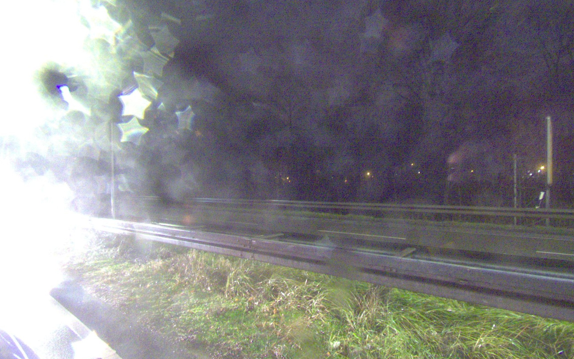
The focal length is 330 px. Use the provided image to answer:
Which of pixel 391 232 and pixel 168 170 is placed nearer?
pixel 391 232

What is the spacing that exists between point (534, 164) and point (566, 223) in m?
2.37

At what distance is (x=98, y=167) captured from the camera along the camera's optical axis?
5022 centimetres

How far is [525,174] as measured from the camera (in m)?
12.1

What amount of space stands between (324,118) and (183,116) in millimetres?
37705

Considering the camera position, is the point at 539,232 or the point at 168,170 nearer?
the point at 539,232

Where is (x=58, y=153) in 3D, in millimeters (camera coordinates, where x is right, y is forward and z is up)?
(-49714, 72455, 5506)

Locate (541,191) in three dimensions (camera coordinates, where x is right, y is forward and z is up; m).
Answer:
(8.94, 11.77, -0.40)

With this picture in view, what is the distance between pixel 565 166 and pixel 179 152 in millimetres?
51319

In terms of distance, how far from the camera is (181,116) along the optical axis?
63.0 meters

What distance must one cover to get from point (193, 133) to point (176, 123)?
16441 millimetres

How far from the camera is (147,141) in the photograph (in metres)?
72.7

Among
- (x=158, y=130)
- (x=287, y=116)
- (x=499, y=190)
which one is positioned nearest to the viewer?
(x=499, y=190)

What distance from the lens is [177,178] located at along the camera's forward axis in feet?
124

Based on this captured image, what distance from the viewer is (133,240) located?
7768 mm

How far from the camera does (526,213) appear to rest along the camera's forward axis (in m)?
11.2

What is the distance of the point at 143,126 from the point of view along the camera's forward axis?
72979 millimetres

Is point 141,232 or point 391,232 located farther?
point 391,232

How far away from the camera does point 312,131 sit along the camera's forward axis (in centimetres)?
3565

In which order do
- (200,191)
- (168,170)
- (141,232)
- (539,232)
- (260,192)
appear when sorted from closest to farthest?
(141,232) < (539,232) < (260,192) < (200,191) < (168,170)

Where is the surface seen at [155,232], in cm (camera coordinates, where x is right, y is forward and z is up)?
(-245, 619, -97)

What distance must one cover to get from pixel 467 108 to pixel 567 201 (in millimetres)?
8066

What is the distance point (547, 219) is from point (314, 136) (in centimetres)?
2498
